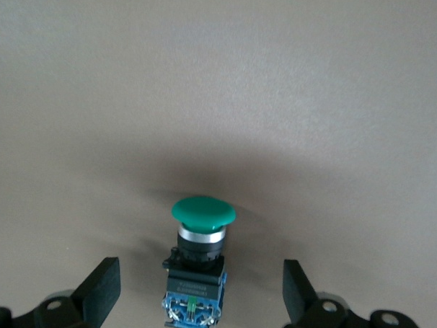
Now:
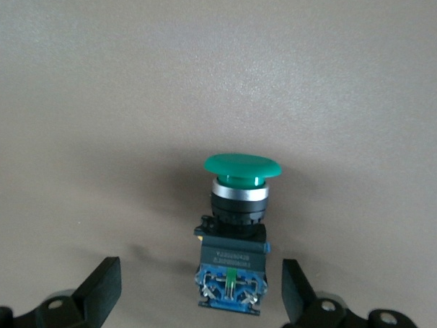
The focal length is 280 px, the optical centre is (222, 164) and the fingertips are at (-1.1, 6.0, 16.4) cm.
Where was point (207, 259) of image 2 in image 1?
[172, 288]
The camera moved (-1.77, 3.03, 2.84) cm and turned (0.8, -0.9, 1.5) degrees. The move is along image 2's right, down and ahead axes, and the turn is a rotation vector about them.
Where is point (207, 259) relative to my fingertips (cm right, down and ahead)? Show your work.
In image 1: (172, 288)
Lens distortion: small
Without the rotation = (172, 288) rotated by (-0.8, 0.9, -1.5) degrees = (180, 294)
Parallax in y = 294 - 259 = 35 px
Pixels from centre = 294 - 164 = 130 px
Depth = (focal length * move down - pixels from centre * move ahead) / parallax = (280 * 3.03 - 130 * 2.84) / 35 = (848.4 - 369.2) / 35 = 479.2 / 35 = 13.7 cm
Right of the camera = (x - centre x) * depth / focal length = (207 - 222) * 13.7 / 280 = -0.7 cm
Down from the camera = (y - centre y) * depth / focal length = (259 - 164) * 13.7 / 280 = 4.6 cm
Offset = (right, down, depth) - fingertips = (-0.7, 4.6, 13.7) - (-1.1, 6.0, 16.4) = (0.4, -1.4, -2.7) cm
Between the fingers? maybe
